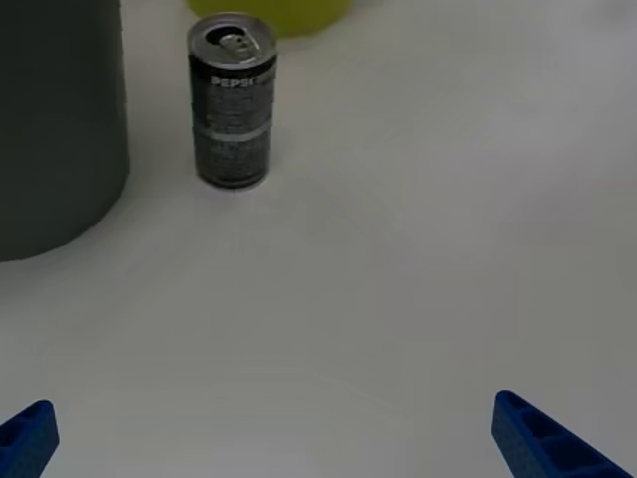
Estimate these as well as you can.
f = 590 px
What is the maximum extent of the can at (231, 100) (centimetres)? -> It comes to about 11.3 cm.
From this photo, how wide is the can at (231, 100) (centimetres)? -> 5.0 cm, roughly.
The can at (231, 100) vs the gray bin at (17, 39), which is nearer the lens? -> The gray bin, it seems.
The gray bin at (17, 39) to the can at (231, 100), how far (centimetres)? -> approx 12.4 cm
